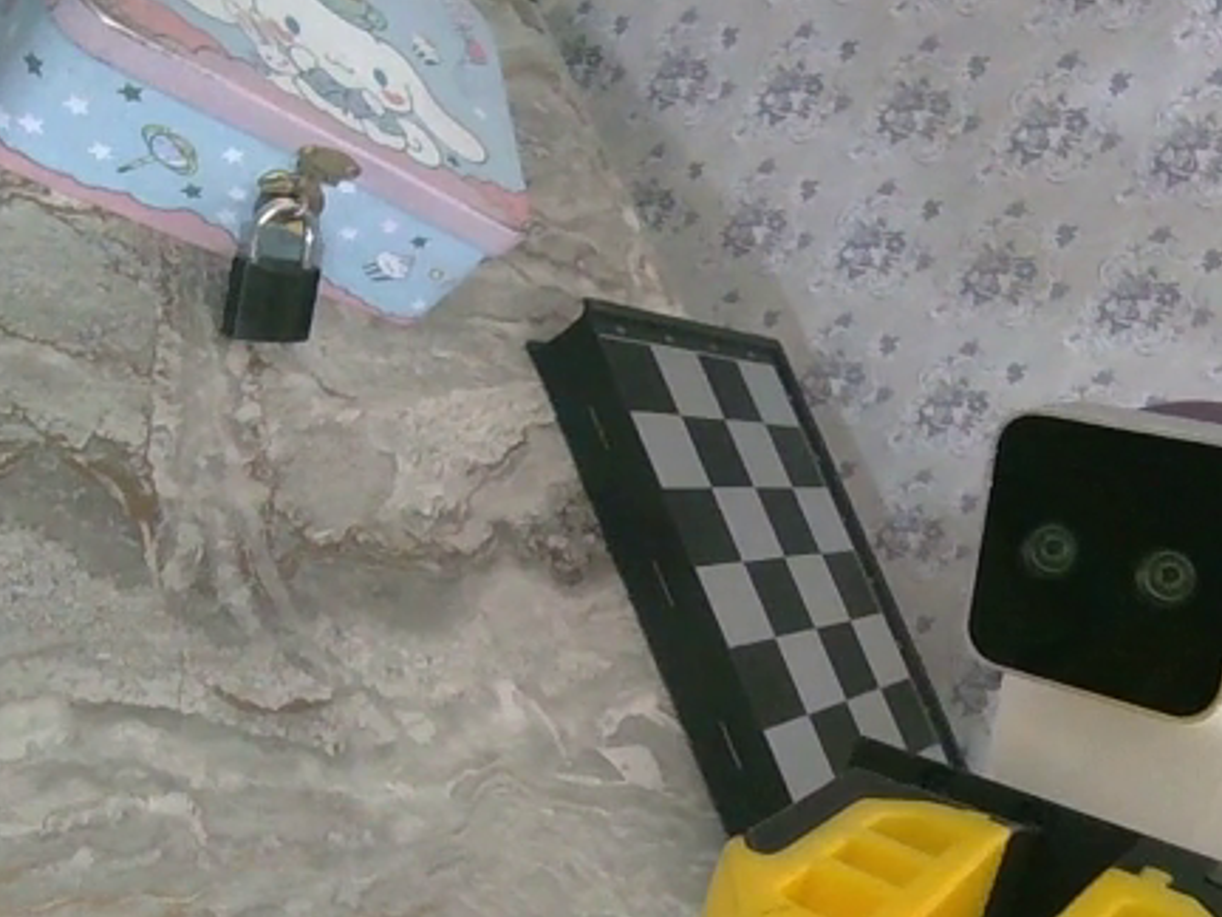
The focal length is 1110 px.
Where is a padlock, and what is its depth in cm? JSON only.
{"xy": [275, 281], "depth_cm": 40.0}
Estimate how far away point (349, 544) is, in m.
0.414
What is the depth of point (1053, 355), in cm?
61.7
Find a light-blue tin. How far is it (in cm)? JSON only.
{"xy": [162, 60], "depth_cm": 33.4}
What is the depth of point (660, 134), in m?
0.720
